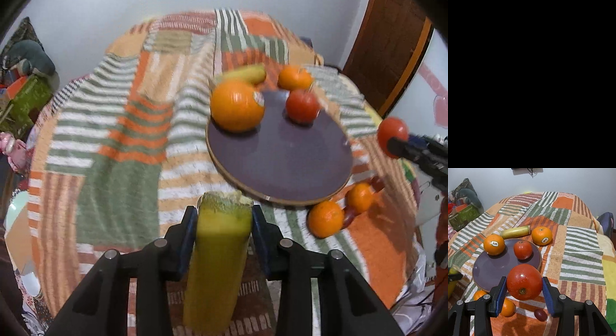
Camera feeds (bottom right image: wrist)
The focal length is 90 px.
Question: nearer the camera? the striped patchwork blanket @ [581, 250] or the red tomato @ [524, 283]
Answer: The red tomato is nearer.

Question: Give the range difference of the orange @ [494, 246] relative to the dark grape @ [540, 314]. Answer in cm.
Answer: Looks like 10.6 cm.

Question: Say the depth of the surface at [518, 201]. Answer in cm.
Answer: The surface at [518, 201] sits about 51.6 cm away.

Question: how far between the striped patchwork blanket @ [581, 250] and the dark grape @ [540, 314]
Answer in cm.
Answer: I get 20.7 cm.

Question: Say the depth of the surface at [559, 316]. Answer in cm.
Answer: 6.1 cm, roughly.

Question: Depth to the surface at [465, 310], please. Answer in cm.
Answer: Depth: 4.9 cm.

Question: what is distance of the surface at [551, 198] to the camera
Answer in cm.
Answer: Its depth is about 52.7 cm.

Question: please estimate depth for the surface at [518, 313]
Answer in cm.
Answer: It's about 14.6 cm away.

